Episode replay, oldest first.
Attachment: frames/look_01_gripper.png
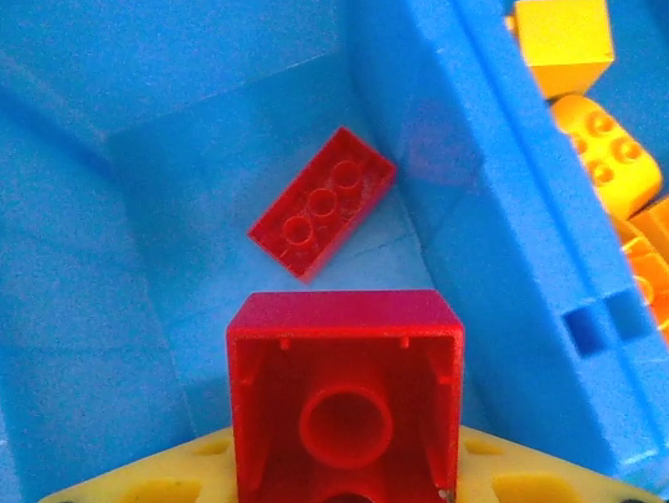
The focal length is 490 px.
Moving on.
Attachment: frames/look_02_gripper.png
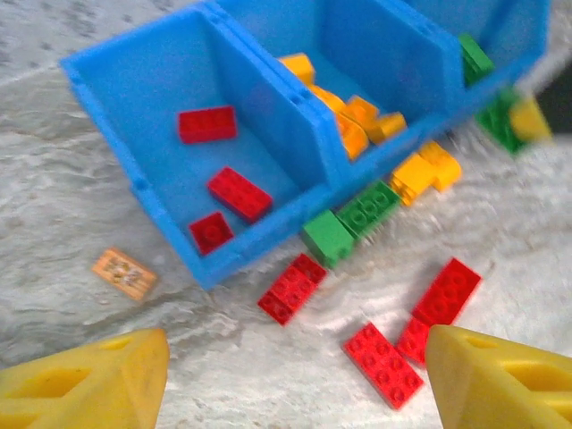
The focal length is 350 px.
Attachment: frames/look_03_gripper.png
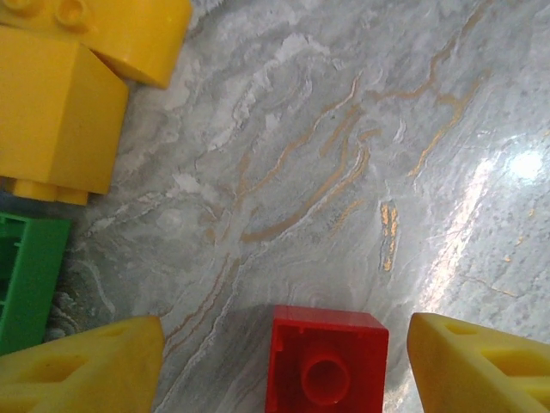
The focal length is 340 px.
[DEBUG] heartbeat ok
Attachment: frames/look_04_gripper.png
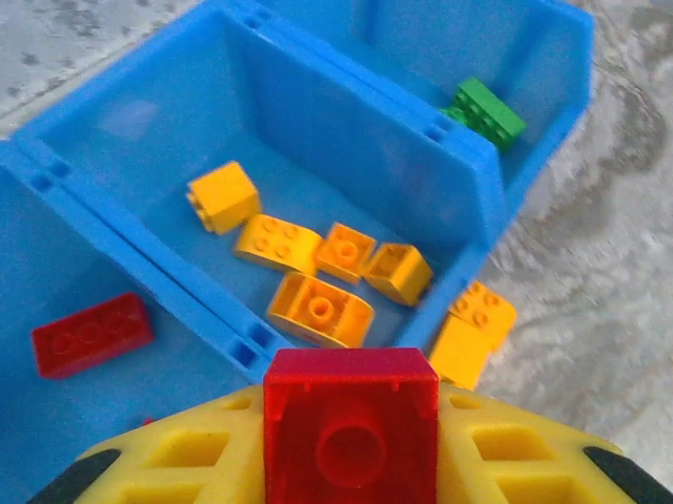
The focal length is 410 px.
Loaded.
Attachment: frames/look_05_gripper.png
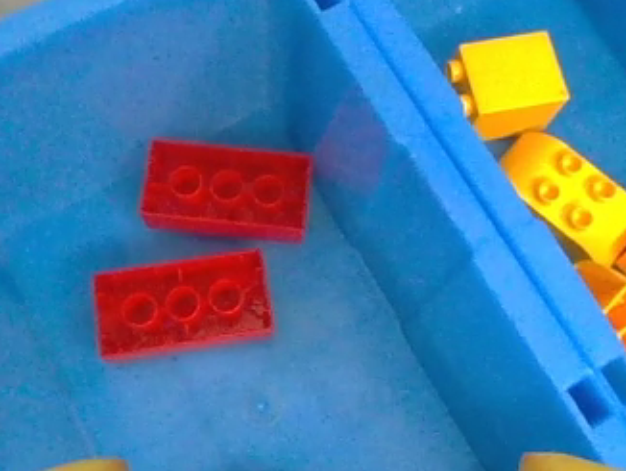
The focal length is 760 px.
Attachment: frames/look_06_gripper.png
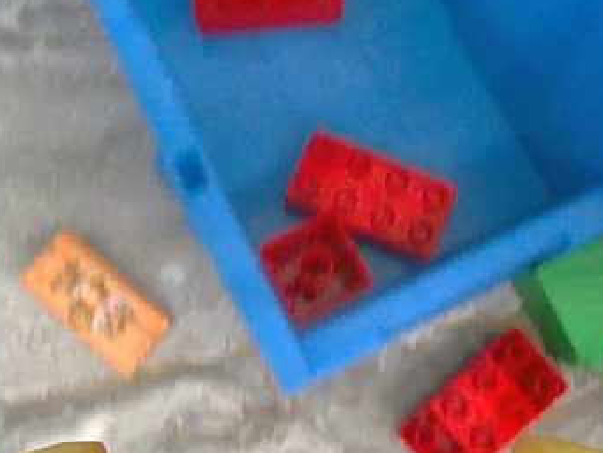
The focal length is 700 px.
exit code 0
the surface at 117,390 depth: 287 millimetres.
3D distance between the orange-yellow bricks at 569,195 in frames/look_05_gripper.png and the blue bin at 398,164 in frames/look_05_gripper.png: 115 millimetres.
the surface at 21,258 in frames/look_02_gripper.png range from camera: 350 millimetres.
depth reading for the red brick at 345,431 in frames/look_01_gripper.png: 72 millimetres.
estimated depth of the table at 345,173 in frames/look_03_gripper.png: 117 millimetres.
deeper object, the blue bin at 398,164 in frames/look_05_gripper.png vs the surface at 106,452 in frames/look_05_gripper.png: The surface at 106,452 in frames/look_05_gripper.png.
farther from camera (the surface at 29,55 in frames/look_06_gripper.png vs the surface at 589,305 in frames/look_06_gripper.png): The surface at 29,55 in frames/look_06_gripper.png.
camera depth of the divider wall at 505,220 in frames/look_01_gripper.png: 120 millimetres.
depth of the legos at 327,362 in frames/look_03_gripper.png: 96 millimetres.
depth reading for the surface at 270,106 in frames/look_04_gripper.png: 304 millimetres.
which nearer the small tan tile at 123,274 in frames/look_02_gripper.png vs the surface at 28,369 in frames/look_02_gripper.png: The surface at 28,369 in frames/look_02_gripper.png.
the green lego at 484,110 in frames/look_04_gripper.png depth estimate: 340 millimetres.
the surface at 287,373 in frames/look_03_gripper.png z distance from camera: 100 millimetres.
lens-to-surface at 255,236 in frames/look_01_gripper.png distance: 215 millimetres.
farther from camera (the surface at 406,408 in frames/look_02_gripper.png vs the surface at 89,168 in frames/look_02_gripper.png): The surface at 89,168 in frames/look_02_gripper.png.
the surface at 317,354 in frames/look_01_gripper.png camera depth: 73 millimetres.
